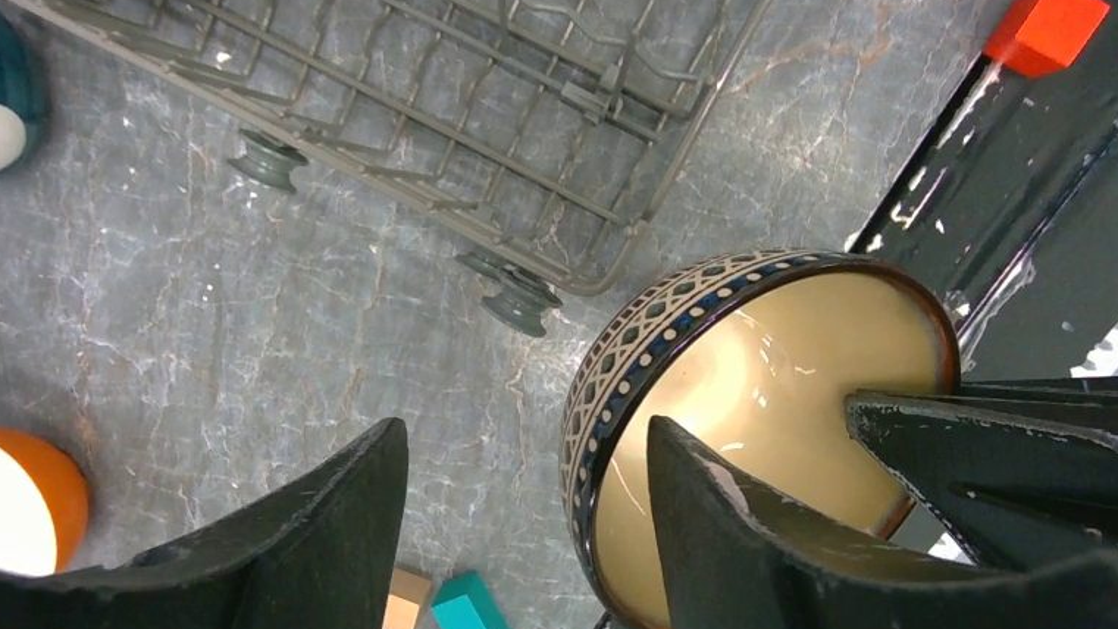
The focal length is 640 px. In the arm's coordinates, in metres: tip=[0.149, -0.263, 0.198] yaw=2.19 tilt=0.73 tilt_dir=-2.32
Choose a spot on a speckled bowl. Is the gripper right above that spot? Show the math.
Speckled bowl: pixel (736, 351)
Spot straight below the gripper: (592, 320)
Offset right in the image ≈ 0.054 m
Offset up in the image ≈ 0.009 m (as if seen from straight overhead; perspective puts the point's pixel below the landing spot)
Image right, in the arm's axes = (cos(yaw), sin(yaw)) = (cos(2.19), sin(2.19)) = (-0.580, 0.814)
Image up, in the arm's axes = (-sin(yaw), cos(yaw)) = (-0.814, -0.580)
Move = offset right * image right + offset up * image up = 0.054 * (-0.580, 0.814) + 0.009 * (-0.814, -0.580) = (-0.039, 0.039) m
Target = tip + move = (0.149, -0.263) + (-0.039, 0.039) = (0.110, -0.224) m
Distance to move = sqrt((-0.039)^2 + 0.039^2) = 0.055 m
Lined up (within 0.02 m)? 0.055 >= 0.02, so no
